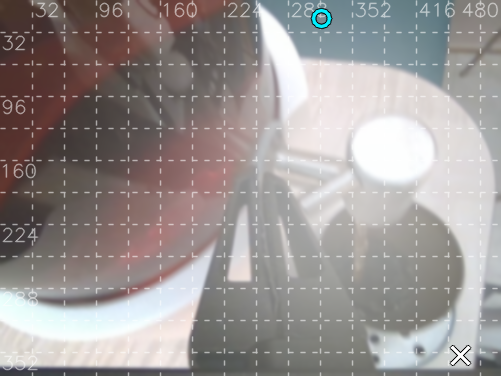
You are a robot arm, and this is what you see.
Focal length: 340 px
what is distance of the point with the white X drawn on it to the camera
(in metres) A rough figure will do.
The camera is 0.30 metres from the point with the white X drawn on it.
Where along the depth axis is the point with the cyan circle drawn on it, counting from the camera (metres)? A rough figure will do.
Close to 0.90 metres.
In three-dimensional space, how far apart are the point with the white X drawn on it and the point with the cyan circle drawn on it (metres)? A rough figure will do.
My estimate is 0.84 metres.
